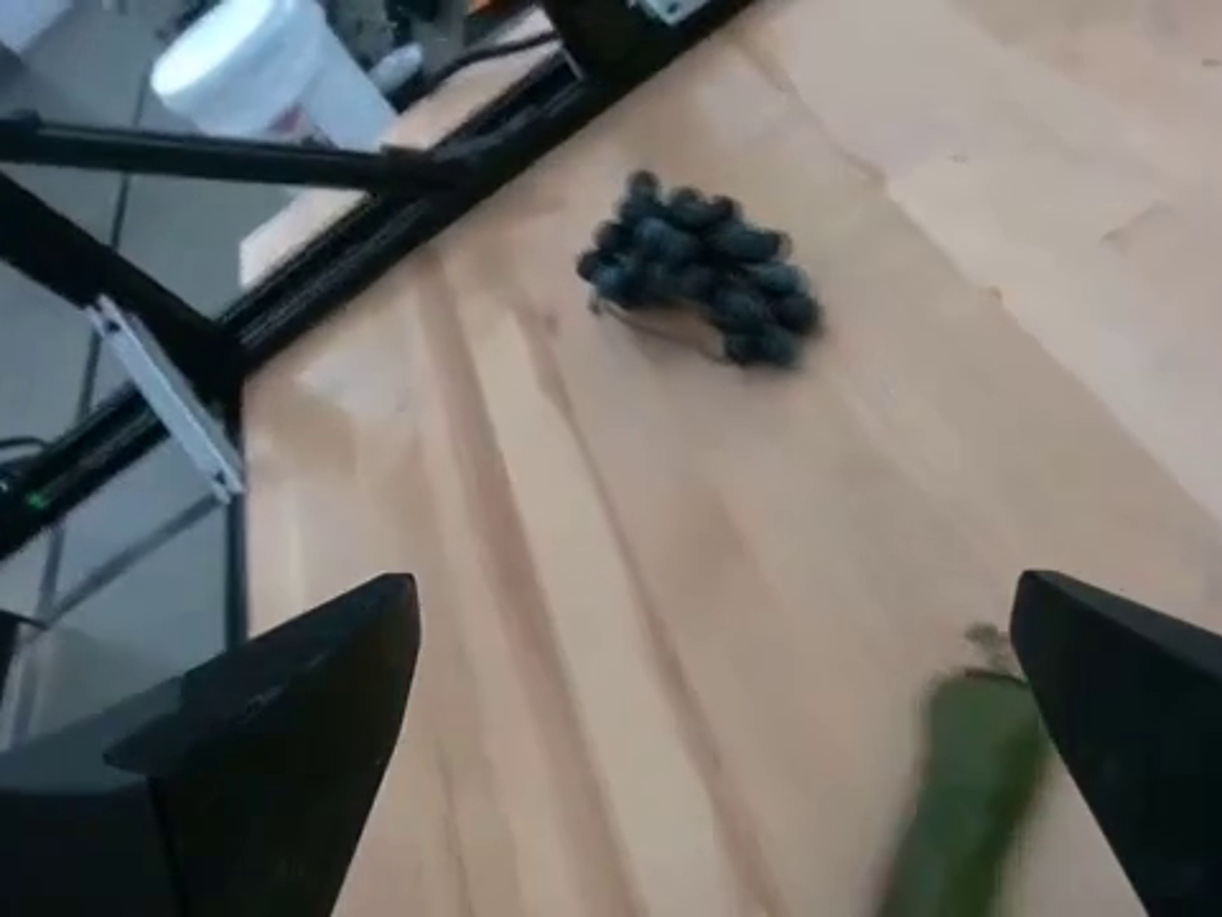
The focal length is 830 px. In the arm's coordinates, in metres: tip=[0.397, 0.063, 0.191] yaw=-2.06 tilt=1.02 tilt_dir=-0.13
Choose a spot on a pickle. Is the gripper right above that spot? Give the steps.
Pickle: at (968, 780)
Where the gripper would land: (964, 808)
Offset right in the picture: about 0.003 m
Offset up in the picture: about 0.007 m
Picture right, in the arm's axes = (cos(yaw), sin(yaw)) = (cos(-2.06), sin(-2.06)) = (-0.470, -0.883)
Picture up, in the arm's axes = (-sin(yaw), cos(yaw)) = (0.883, -0.470)
Move = offset right * picture right + offset up * picture up = 0.003 * (-0.470, -0.883) + 0.007 * (0.883, -0.470) = (0.005, -0.006) m
New position = tip + move = (0.397, 0.063) + (0.005, -0.006) = (0.402, 0.057) m
Length of the move = sqrt(0.005^2 + (-0.006)^2) = 0.008 m
Lined up (within 0.02 m)? 0.008 < 0.02, so yes
